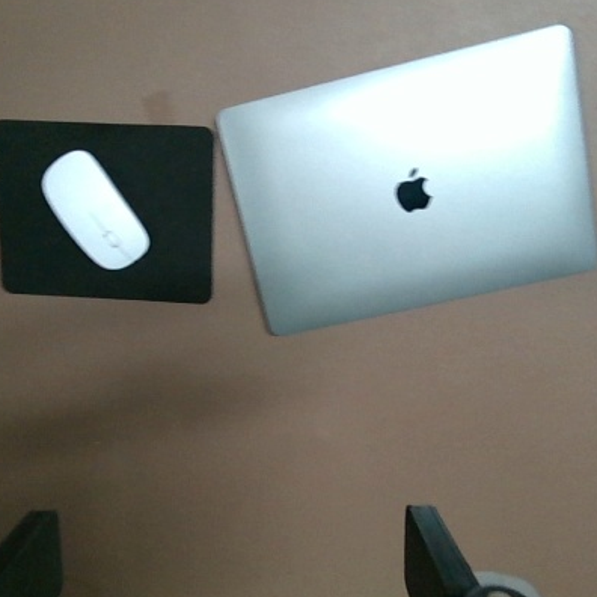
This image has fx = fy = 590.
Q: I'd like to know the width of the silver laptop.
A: Close to 209 mm.
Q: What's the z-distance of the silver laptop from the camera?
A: The camera is 513 mm from the silver laptop.
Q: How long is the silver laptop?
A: Around 304 mm long.
